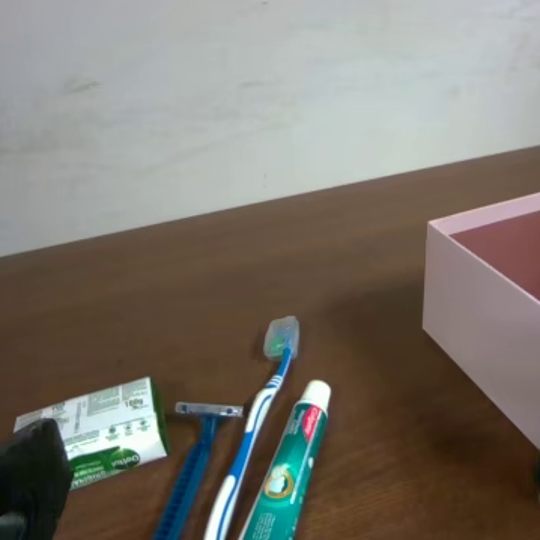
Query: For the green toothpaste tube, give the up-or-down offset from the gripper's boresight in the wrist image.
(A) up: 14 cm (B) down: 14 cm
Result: B
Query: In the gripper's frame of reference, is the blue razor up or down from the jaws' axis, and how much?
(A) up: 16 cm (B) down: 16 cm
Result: B
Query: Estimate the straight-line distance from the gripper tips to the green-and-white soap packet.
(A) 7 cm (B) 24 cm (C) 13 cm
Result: B
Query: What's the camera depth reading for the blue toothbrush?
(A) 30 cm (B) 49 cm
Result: A
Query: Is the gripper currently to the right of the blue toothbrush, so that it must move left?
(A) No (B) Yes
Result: B
